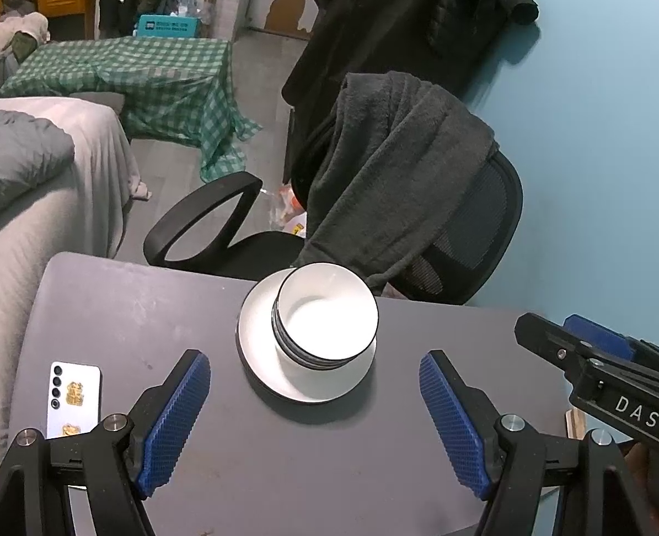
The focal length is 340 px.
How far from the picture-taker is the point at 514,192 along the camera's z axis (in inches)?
18.91

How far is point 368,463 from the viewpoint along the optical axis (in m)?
0.356

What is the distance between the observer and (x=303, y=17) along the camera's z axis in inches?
78.61

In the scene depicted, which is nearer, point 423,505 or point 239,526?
point 239,526

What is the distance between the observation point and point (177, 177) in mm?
1198

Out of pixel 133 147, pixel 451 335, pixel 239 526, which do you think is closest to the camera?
pixel 239 526

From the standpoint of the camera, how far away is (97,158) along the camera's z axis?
0.747 metres

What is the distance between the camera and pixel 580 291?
535mm

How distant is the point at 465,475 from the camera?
0.262 ft

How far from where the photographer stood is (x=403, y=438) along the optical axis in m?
0.386

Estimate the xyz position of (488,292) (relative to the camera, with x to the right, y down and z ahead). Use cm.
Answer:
(40.2, 6.3, 79.0)

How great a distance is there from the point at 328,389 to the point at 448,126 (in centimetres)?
41.5

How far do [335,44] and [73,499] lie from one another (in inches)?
42.00

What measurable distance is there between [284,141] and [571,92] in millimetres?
1259

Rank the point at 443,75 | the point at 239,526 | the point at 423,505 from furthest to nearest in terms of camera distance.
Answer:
the point at 443,75
the point at 423,505
the point at 239,526

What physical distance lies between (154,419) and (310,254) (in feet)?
2.004

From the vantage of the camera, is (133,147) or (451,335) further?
(133,147)

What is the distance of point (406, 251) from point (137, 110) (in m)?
1.196

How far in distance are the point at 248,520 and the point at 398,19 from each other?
1.015 metres

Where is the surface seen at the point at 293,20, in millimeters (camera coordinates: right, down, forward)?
(-239, -1815, 2005)

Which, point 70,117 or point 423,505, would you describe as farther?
point 70,117

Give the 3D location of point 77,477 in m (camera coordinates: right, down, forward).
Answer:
(-0.069, 0.059, 0.061)

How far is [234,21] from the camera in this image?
64.42 inches
